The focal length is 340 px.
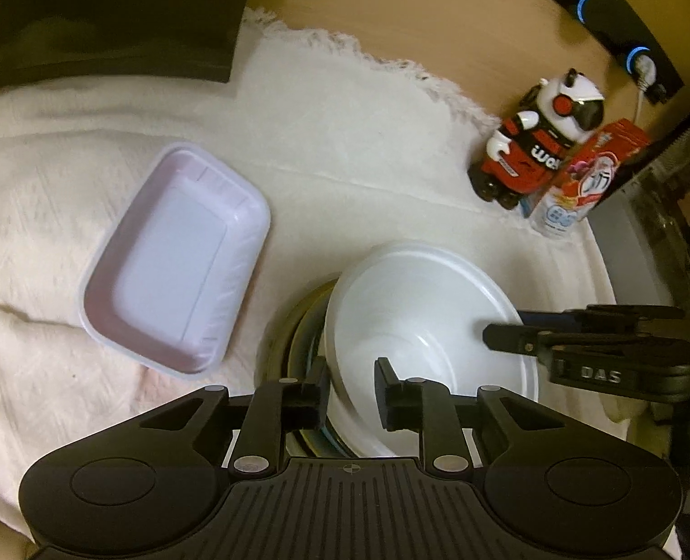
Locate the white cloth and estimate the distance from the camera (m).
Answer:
(350,143), 0.371 m

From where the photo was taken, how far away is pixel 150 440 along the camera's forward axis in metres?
0.060

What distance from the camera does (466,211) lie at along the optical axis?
0.434 m

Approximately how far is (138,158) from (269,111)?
14.7 cm

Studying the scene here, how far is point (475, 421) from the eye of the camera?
0.084 m

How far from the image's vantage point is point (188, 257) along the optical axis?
0.256 m

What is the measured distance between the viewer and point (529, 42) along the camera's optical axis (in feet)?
1.075

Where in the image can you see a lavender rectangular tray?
[172, 262]

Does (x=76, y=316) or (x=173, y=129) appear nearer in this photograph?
(x=76, y=316)

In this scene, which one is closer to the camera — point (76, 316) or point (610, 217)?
point (76, 316)

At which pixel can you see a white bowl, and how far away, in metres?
[422,311], 0.184 metres

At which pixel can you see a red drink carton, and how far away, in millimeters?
(584,175), 369 millimeters

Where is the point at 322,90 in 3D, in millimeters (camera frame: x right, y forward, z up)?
(-27, 344, 217)

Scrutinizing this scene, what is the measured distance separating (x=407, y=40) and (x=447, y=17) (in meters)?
0.062

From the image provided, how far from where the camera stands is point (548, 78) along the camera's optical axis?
37.3cm

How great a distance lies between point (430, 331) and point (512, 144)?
1.086 ft

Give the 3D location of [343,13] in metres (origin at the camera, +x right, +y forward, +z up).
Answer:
(-0.004, 0.315, 0.321)

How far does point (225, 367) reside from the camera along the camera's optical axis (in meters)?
0.238

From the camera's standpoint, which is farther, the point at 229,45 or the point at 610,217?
the point at 610,217

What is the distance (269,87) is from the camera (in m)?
0.320

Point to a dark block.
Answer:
(100,26)

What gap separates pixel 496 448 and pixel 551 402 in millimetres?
376
